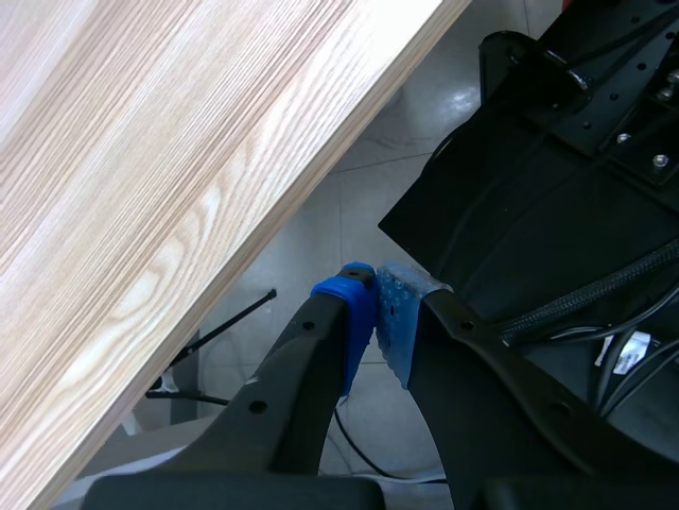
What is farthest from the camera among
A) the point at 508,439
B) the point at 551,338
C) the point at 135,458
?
the point at 135,458

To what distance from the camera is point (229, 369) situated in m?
1.046

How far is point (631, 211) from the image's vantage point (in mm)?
322

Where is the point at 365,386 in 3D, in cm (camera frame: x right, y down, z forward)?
(4.9, 26.8, 91.3)

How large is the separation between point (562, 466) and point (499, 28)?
3.438 feet

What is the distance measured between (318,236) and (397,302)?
2.939 feet

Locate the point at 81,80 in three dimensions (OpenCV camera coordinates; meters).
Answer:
(-0.163, -0.115, 0.257)

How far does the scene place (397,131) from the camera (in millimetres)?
957

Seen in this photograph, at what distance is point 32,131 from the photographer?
27.0 cm

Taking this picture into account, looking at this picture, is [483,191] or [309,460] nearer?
[309,460]

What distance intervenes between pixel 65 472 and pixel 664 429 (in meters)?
0.377

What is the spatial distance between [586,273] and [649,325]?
5.7 centimetres

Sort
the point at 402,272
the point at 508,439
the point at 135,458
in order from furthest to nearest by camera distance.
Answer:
the point at 135,458
the point at 402,272
the point at 508,439

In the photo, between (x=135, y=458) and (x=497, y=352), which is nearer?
(x=497, y=352)

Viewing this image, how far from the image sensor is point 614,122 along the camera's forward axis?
0.333 meters

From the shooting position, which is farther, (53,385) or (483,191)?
(483,191)

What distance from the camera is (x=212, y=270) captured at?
0.633 feet

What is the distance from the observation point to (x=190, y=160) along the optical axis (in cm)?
20.9

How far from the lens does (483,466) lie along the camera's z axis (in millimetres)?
76

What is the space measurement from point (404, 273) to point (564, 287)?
0.275 meters

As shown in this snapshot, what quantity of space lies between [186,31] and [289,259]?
805 millimetres

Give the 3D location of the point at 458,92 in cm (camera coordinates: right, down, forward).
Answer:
(25.3, -37.4, 90.8)

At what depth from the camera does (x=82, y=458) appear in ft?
0.714
